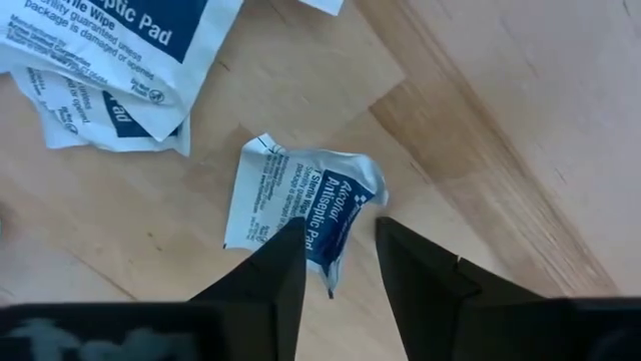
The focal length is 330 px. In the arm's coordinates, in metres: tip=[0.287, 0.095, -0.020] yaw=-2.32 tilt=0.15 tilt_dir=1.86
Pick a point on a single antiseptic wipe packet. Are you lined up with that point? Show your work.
Single antiseptic wipe packet: pixel (299, 196)
Going straight down, the gripper lands at: (352, 237)
Gap right in the image ≈ -0.018 m
Gap up in the image ≈ 0.015 m
Image right, in the arm's axes = (cos(yaw), sin(yaw)) = (cos(-2.32), sin(-2.32)) = (-0.681, -0.732)
Image up, in the arm's axes = (-sin(yaw), cos(yaw)) = (0.732, -0.681)
Move = gap right × image right + gap up × image up = -0.018 × (-0.681, -0.732) + 0.015 × (0.732, -0.681) = (0.023, 0.003) m
Target = tip + move = (0.287, 0.095) + (0.023, 0.003) = (0.310, 0.098) m
Distance to move = √(0.023² + 0.003²) = 0.023 m
Lined up (within 0.02 m)? 0.023 ≥ 0.02, so no
